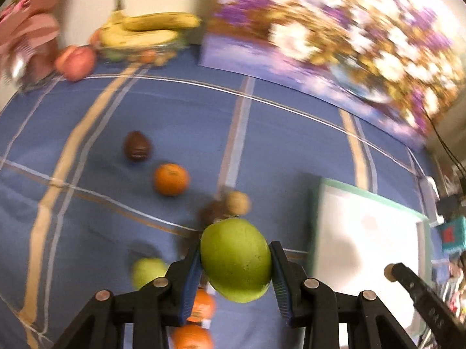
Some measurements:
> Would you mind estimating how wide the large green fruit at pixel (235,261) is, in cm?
3.6
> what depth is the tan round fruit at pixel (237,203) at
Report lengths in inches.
8.1
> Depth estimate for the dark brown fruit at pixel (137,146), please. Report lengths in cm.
20.7
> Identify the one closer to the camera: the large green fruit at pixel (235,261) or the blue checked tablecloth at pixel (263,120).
large green fruit
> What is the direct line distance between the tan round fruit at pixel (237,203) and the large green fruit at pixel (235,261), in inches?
4.7
